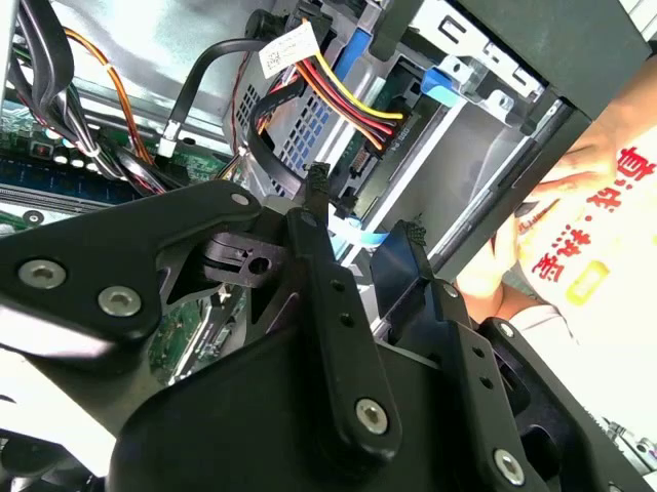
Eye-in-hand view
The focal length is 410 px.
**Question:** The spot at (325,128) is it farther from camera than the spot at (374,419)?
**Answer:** Yes.

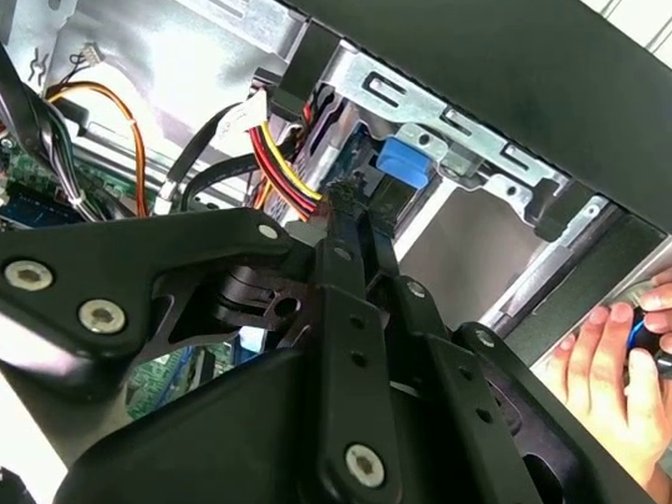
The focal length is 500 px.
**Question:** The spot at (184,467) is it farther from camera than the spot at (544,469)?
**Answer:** No.

